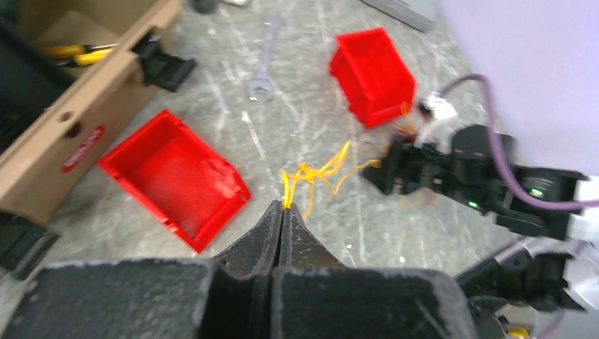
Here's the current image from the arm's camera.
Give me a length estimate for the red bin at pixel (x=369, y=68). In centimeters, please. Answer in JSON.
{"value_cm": 18.6}
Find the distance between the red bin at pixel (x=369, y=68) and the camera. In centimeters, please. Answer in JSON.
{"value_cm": 67.4}
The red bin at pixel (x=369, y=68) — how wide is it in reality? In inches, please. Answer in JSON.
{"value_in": 5.1}
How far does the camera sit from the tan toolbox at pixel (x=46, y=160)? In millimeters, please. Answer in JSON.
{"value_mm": 308}
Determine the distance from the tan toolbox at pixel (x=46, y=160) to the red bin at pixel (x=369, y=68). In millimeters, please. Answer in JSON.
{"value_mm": 593}
